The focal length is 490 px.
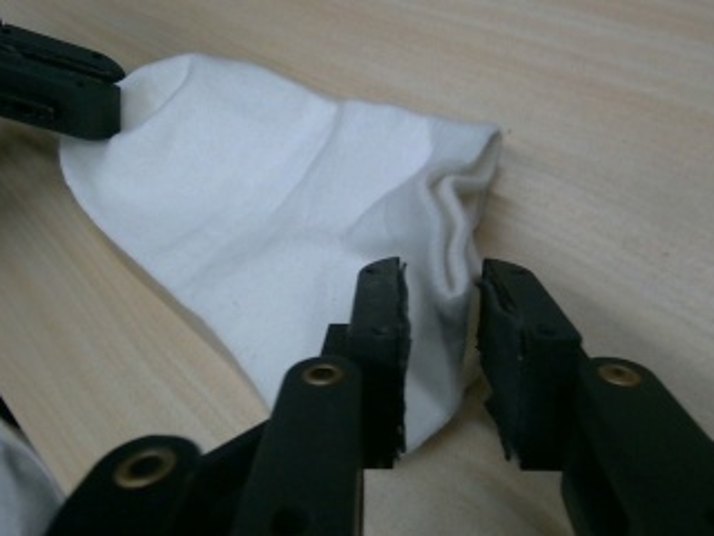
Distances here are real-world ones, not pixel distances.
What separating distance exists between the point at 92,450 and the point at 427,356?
0.12 meters

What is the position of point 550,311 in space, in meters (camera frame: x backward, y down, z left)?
(-0.077, 0.007, -0.031)

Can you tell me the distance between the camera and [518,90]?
14.3 centimetres

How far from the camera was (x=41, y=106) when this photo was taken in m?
0.18

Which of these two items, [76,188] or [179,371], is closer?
[179,371]

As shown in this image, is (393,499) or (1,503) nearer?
(393,499)

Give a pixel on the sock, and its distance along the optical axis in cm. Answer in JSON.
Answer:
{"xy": [264, 213], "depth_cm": 15.7}

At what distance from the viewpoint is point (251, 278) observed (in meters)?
0.14

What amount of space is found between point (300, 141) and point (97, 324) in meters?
0.09

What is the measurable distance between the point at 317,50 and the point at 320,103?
32mm

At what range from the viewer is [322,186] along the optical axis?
0.468 ft

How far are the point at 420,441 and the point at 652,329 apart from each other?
5.9 centimetres

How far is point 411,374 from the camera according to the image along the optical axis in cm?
9.7

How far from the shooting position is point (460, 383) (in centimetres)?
9.5

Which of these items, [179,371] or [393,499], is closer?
[393,499]

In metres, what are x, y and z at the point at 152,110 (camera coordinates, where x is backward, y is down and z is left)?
(-0.188, -0.059, 0.076)

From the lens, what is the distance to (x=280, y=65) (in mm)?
187

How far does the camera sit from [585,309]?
113 mm
